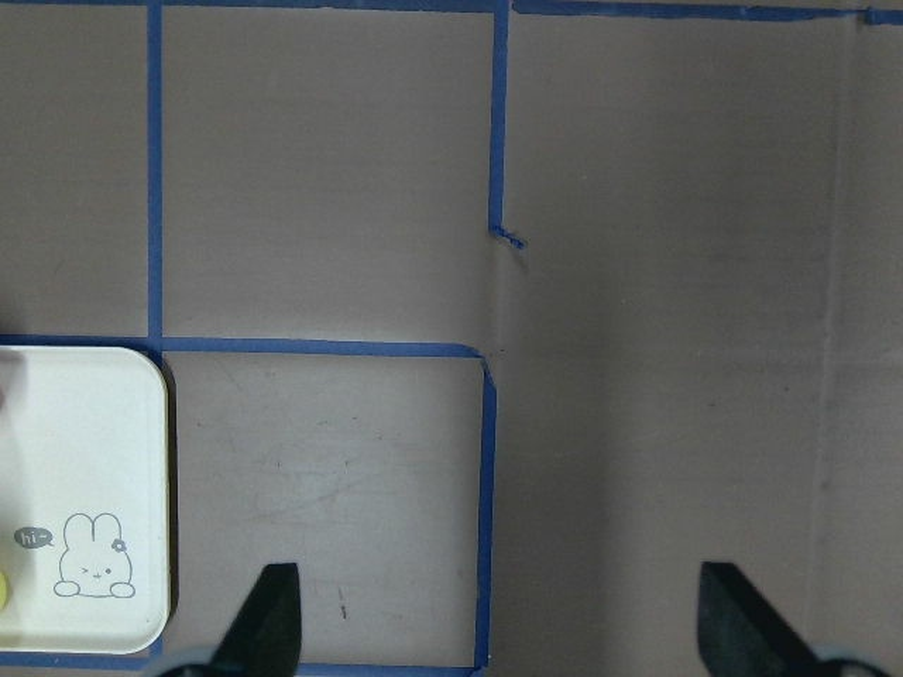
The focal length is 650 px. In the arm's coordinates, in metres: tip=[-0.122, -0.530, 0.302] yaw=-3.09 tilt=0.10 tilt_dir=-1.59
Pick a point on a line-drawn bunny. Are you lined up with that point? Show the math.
Line-drawn bunny: pixel (95, 554)
Where the gripper would land: (473, 414)
Offset right in the image: about -0.278 m
Offset up in the image: about -0.097 m
Image right, in the arm's axes = (cos(yaw), sin(yaw)) = (cos(-3.09), sin(-3.09)) = (-0.999, -0.052)
Image up, in the arm's axes = (-sin(yaw), cos(yaw)) = (0.052, -0.999)
Move = offset right * image right + offset up * image up = -0.278 * (-0.999, -0.052) + (-0.097) * (0.052, -0.999) = (0.273, 0.111) m
New position = tip + move = (-0.122, -0.530) + (0.273, 0.111) = (0.151, -0.419) m
Distance to move = sqrt(0.273^2 + 0.111^2) = 0.295 m
Lined up (within 0.02 m)? 0.295 >= 0.02, so no
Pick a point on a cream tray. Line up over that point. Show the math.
Cream tray: pixel (100, 422)
Where the gripper would land: (473, 414)
Offset right in the image: about -0.268 m
Offset up in the image: about 0.001 m
Image right, in the arm's axes = (cos(yaw), sin(yaw)) = (cos(-3.09), sin(-3.09)) = (-0.999, -0.052)
Image up, in the arm's axes = (-sin(yaw), cos(yaw)) = (0.052, -0.999)
Move = offset right * image right + offset up * image up = -0.268 * (-0.999, -0.052) + 0.001 * (0.052, -0.999) = (0.268, 0.013) m
New position = tip + move = (-0.122, -0.530) + (0.268, 0.013) = (0.146, -0.517) m
Distance to move = sqrt(0.268^2 + 0.013^2) = 0.268 m
Lined up before moving (within 0.02 m)? 0.268 >= 0.02, so no
